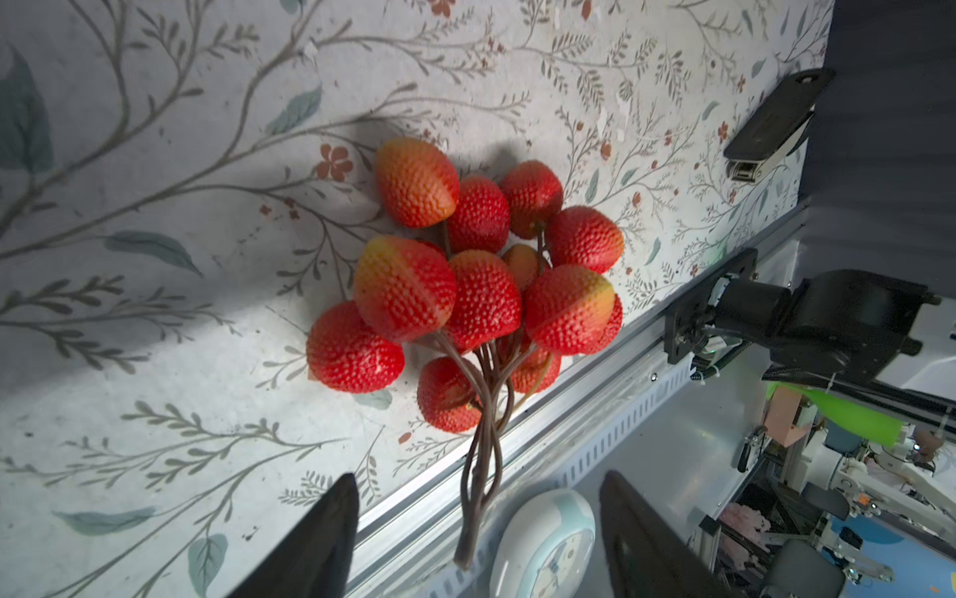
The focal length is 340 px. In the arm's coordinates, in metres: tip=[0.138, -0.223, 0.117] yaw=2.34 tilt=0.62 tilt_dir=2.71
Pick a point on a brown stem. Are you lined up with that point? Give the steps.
Brown stem: pixel (481, 454)
Spot straight below the gripper: (363, 358)
Gap right in the image ≈ 0.027 m
Gap up in the image ≈ -0.021 m
Image right, in the arm's axes = (cos(yaw), sin(yaw)) = (cos(2.34), sin(2.34)) = (-0.696, 0.718)
Image up, in the arm's axes = (-sin(yaw), cos(yaw)) = (-0.718, -0.696)
Move = gap right × image right + gap up × image up = 0.027 × (-0.696, 0.718) + (-0.021) × (-0.718, -0.696) = (-0.004, 0.034) m
Goal = tip + move = (0.138, -0.223) + (-0.004, 0.034) = (0.134, -0.189) m
Length of the move = √((-0.004)² + 0.034²) = 0.034 m
Lined up (within 0.02 m)? 0.034 ≥ 0.02, so no
